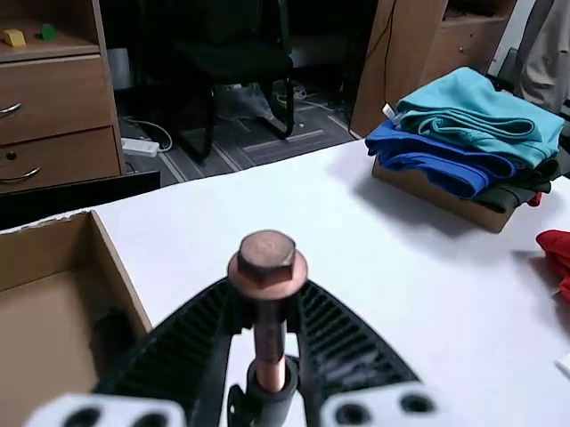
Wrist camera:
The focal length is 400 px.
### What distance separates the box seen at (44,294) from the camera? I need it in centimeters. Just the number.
30.2

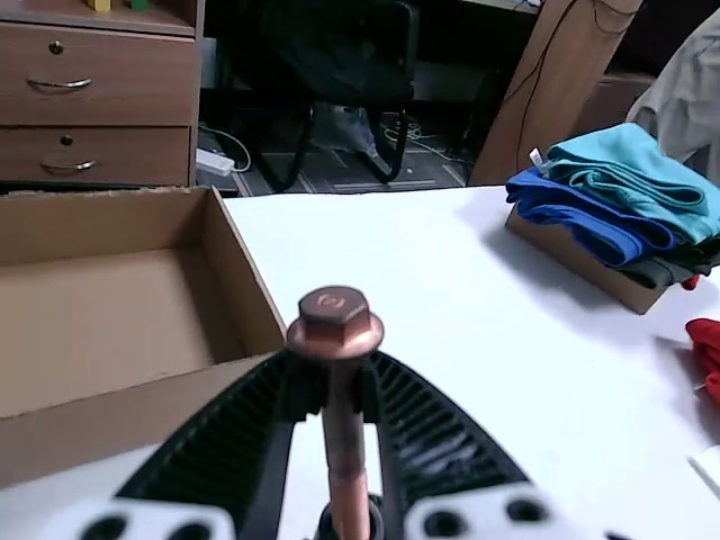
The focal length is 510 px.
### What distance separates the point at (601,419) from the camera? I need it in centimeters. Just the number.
35.5

